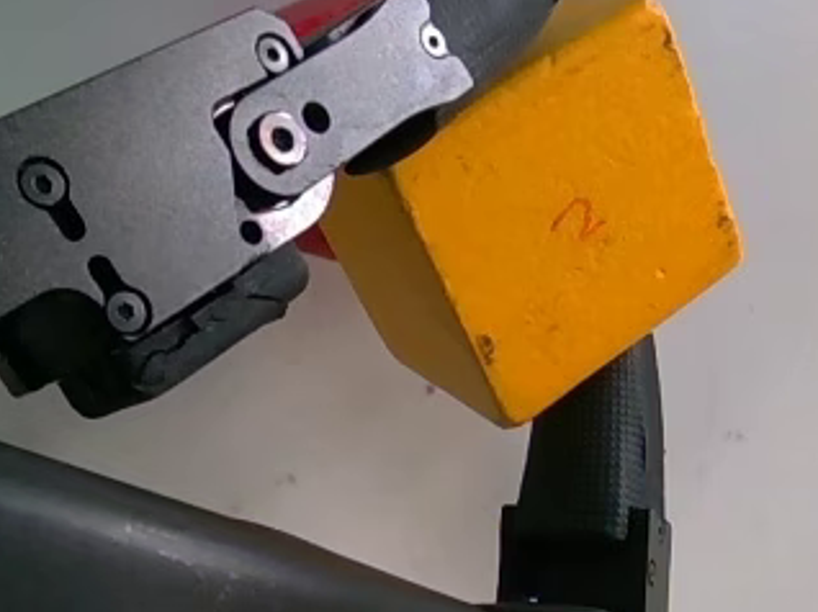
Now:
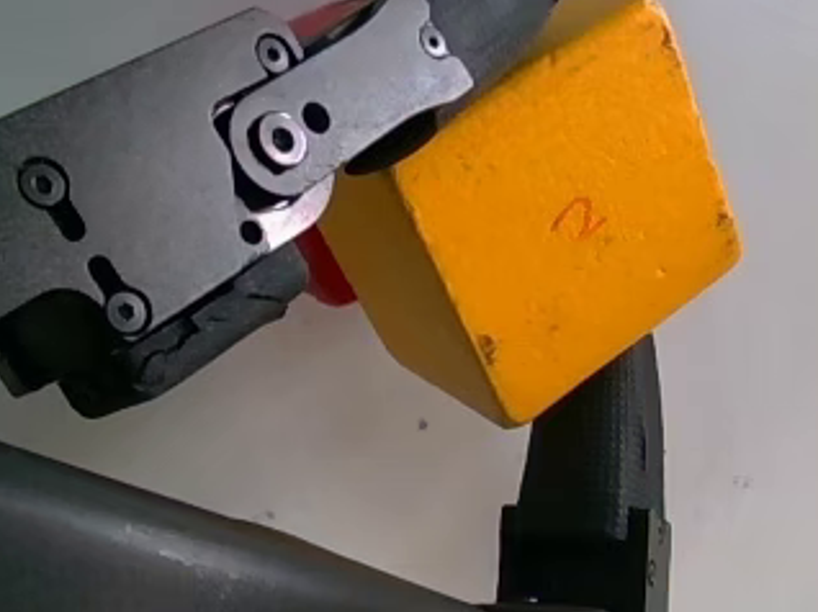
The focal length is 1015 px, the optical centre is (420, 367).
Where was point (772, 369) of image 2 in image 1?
[759, 327]
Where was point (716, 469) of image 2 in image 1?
[711, 427]
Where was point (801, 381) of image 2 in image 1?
[788, 339]
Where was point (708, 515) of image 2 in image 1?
[707, 473]
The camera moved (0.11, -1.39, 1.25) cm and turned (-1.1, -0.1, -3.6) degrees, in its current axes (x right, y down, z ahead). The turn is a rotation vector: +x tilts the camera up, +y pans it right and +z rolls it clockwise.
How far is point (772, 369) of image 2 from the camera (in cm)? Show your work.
Match in image 1: (759, 327)
Lens distortion: small
Without the rotation = (759, 327) rotated by (1.1, 0.1, 3.6) degrees = (764, 329)
Disparity in y = 329 − 369 = -40 px
Pixels from centre = 329 − 367 = -38 px
Depth = (focal length × move down − pixels from centre × move ahead) ÷ disparity = (1015 × (-1.39) − (-38) × 1.25) ÷ (-40) = (-1410.85 − (-47.5)) ÷ (-40) = -1363.35 ÷ (-40) = 34.1 cm
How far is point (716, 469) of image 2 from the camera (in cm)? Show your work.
Match in image 1: (711, 427)
Lens distortion: small
Without the rotation = (711, 427) rotated by (1.1, 0.1, 3.6) degrees = (709, 426)
Disparity in y = 426 − 469 = -43 px
Pixels from centre = 426 − 367 = 59 px
Depth = (focal length × move down − pixels from centre × move ahead) ÷ disparity = (1015 × (-1.39) − 59 × 1.25) ÷ (-43) = (-1410.85 − 73.75) ÷ (-43) = -1484.6 ÷ (-43) = 34.5 cm
